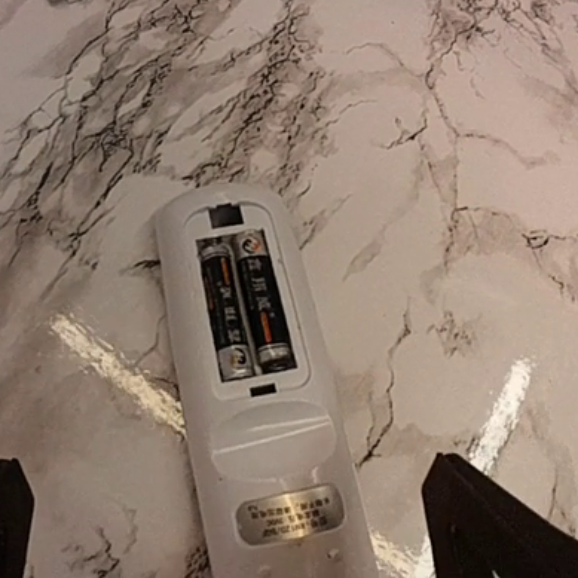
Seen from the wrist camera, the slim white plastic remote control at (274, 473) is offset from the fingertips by 0.012m to the right.
